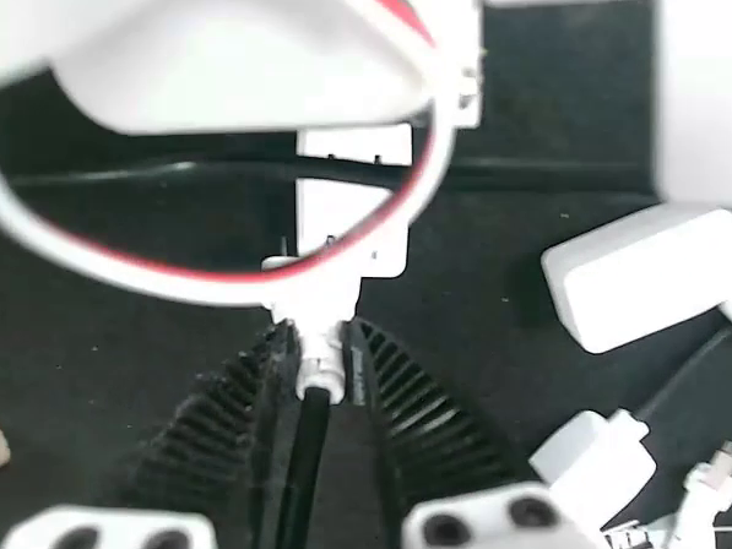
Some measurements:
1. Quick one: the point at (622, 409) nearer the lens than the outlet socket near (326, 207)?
No.
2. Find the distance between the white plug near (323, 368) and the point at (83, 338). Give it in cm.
10.1 cm.
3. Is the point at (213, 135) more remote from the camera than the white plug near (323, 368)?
Yes.
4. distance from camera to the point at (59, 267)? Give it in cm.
17.2 cm.
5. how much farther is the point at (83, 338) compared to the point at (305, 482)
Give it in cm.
7.3 cm.
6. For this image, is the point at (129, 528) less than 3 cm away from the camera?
No.
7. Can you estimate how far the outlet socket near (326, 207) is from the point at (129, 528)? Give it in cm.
8.9 cm.
